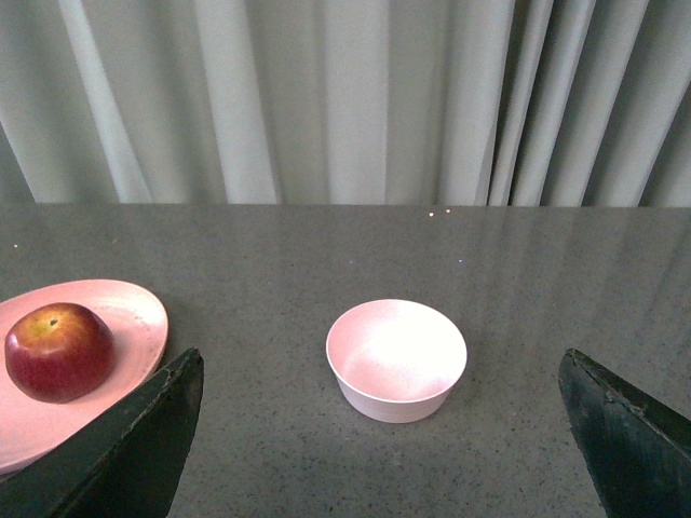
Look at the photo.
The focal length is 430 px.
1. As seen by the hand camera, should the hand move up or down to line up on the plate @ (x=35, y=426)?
down
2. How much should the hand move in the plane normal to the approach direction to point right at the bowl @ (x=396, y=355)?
right: 4.1 centimetres / down: 22.1 centimetres
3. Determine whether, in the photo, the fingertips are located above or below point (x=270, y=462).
above
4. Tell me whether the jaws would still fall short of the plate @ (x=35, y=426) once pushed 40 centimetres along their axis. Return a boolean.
false
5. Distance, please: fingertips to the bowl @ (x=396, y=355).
33.5 centimetres
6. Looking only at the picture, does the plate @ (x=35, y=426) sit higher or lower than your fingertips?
lower
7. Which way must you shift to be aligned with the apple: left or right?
left
